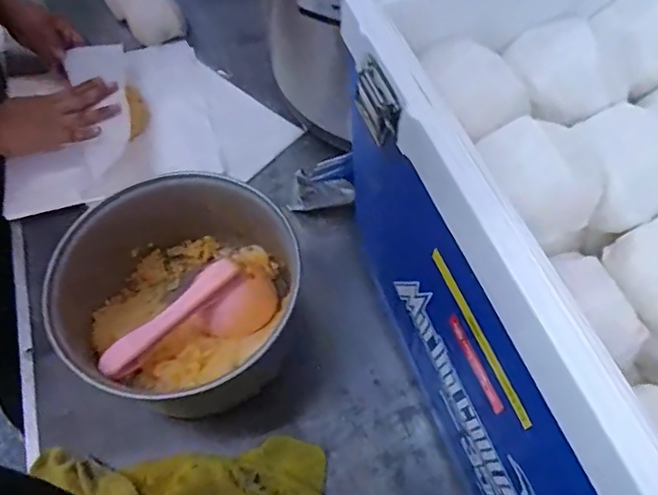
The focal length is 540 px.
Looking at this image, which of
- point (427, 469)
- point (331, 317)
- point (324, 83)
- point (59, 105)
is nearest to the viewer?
point (427, 469)

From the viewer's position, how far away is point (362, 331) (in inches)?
23.78

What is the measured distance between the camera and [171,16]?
85.7 cm

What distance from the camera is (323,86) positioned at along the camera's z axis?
2.602ft

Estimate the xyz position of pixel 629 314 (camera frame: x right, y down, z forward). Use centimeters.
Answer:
(18.6, 4.1, 33.4)

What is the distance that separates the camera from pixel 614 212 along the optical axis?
36.0 centimetres

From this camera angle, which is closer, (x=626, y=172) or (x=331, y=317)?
(x=626, y=172)

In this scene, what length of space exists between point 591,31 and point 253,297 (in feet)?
1.324

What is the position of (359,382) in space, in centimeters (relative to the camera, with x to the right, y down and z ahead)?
(3.3, 14.4, 57.6)

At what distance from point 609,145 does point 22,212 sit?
2.092 ft

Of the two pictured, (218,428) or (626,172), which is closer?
(626,172)

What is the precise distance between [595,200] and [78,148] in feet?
1.964

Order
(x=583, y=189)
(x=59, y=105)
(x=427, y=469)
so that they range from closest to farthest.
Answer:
1. (x=583, y=189)
2. (x=427, y=469)
3. (x=59, y=105)

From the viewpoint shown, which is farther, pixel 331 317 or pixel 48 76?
pixel 48 76

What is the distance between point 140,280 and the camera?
638 mm

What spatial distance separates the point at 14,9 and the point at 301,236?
0.520 metres

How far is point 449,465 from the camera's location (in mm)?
532

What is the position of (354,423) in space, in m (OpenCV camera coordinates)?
(0.026, 0.182, 0.559)

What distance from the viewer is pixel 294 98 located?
0.824 metres

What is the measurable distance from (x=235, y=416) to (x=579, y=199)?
1.284 ft

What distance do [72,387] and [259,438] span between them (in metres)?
0.205

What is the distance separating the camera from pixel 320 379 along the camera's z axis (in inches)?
22.79

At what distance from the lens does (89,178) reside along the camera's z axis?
679 millimetres
